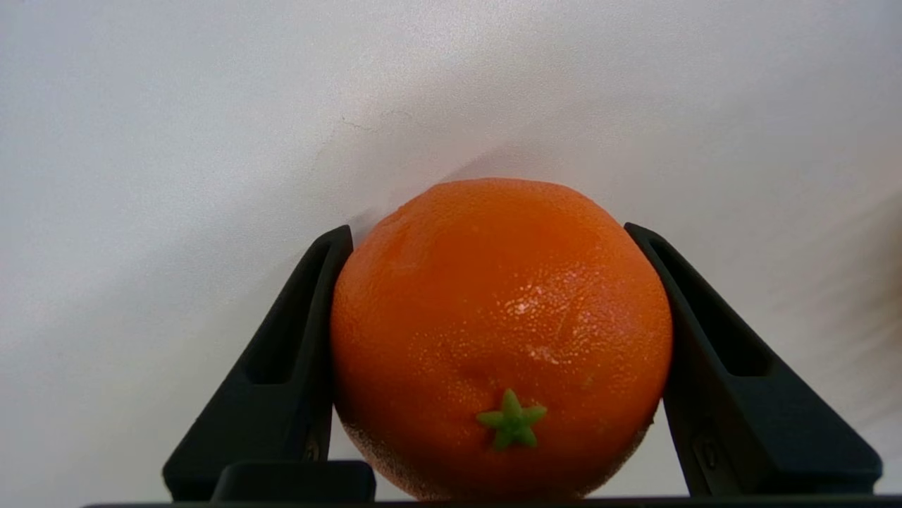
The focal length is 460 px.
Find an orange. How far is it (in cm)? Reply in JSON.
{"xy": [499, 305], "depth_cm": 7.1}
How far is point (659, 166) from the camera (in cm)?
14.0
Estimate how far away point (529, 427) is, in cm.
7.1
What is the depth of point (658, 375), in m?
0.080
